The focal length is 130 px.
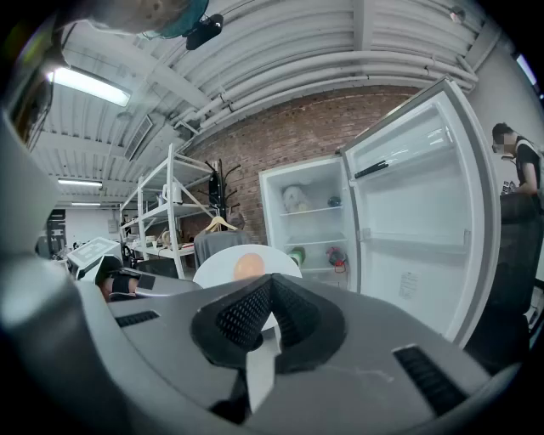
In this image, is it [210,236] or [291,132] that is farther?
[291,132]

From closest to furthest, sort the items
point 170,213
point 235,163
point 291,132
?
1. point 170,213
2. point 291,132
3. point 235,163

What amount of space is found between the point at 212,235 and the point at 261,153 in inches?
38.82

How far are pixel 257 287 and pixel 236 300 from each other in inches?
0.86

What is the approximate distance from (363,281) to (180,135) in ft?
8.02

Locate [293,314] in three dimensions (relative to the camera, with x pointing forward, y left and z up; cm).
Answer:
(7.7, -1.5, -7.1)

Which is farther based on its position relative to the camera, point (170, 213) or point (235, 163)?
point (235, 163)

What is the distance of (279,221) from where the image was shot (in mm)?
840

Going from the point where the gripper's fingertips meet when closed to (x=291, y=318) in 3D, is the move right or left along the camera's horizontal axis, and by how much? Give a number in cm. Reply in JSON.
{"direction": "right", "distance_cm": 2.1}

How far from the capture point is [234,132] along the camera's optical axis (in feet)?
4.73

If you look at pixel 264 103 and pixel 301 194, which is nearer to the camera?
pixel 301 194

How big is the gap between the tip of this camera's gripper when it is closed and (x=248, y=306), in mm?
34

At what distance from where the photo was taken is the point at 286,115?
1.20 metres

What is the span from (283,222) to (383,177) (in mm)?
675

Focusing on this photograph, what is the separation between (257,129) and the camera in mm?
1328

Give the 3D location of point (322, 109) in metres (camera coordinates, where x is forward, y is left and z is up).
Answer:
(1.070, -0.519, 1.104)

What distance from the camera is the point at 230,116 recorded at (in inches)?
49.74

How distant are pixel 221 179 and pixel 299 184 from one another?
622 millimetres

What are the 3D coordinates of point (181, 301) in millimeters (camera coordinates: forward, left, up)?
(55, 51, -48)

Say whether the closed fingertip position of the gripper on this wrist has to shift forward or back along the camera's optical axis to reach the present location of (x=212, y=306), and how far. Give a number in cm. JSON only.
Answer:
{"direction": "back", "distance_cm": 5.0}

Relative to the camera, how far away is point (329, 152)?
1.09 meters

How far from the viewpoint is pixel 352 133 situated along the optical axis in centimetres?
99.9

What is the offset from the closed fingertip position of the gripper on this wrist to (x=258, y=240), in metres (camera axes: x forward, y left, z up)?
(1.248, 0.142, -0.215)

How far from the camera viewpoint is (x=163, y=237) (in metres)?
1.04

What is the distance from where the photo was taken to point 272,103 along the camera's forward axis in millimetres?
1208

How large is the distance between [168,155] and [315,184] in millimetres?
1345

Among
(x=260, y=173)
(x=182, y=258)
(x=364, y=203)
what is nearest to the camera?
(x=364, y=203)
